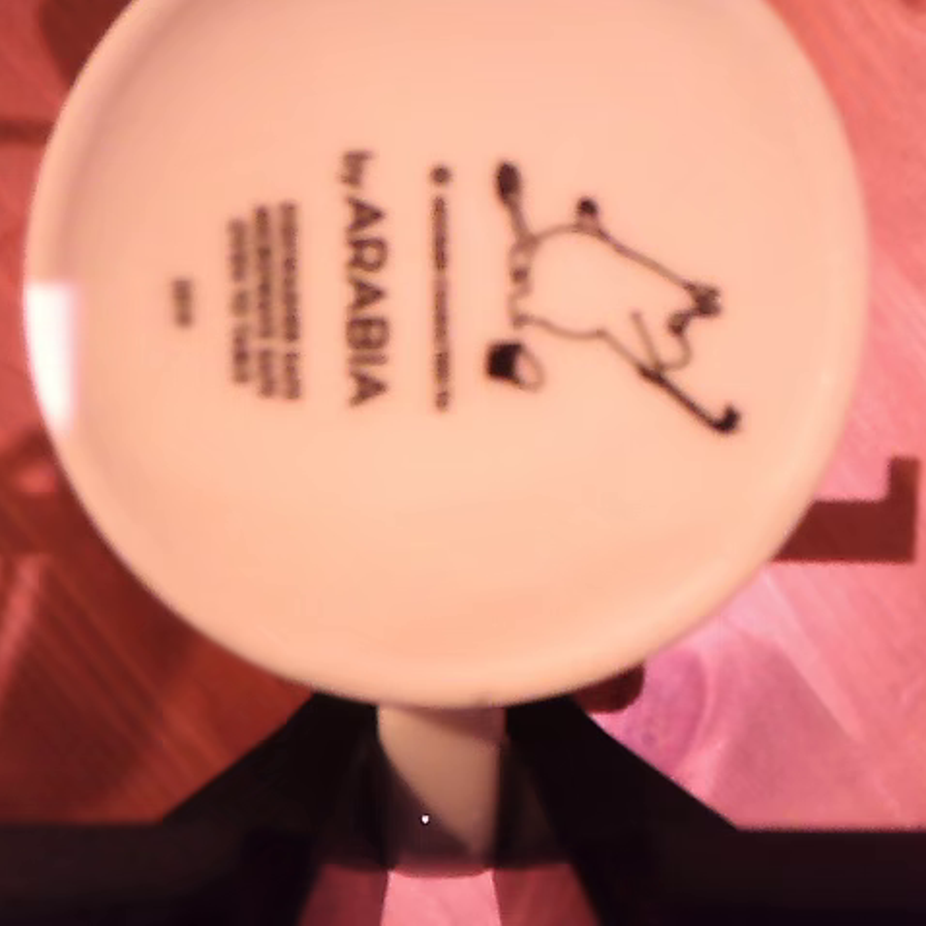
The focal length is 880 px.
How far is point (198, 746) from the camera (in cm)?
16.8
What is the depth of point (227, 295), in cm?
7.6
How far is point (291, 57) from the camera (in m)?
0.075
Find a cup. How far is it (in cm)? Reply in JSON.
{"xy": [442, 310], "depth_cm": 7.6}
